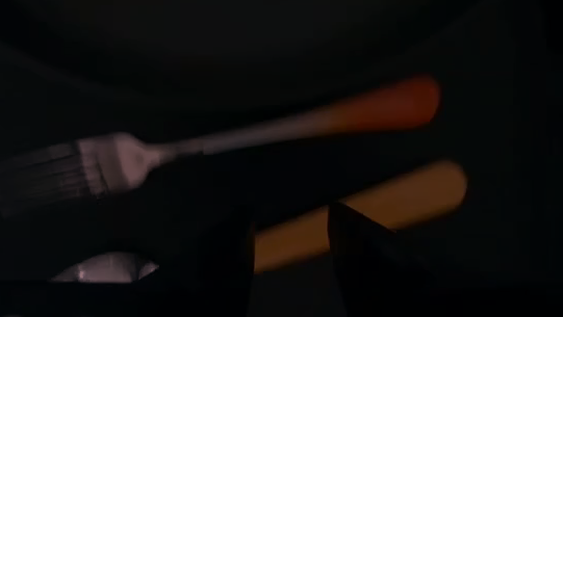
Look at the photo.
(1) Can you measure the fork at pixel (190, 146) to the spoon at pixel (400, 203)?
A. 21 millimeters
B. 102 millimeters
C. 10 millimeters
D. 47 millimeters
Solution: B.
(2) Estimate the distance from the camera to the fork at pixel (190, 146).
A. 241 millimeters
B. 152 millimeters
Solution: B.
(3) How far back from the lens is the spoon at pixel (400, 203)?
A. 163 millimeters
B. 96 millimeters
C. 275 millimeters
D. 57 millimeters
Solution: A.
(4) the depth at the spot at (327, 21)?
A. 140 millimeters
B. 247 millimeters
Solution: A.
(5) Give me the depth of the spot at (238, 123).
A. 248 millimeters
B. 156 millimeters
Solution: B.
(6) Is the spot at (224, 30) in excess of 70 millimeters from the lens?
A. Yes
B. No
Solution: A.
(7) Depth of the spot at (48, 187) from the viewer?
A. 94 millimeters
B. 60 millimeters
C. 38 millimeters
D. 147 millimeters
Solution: D.
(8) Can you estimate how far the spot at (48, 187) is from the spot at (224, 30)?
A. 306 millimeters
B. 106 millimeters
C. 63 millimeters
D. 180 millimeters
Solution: B.
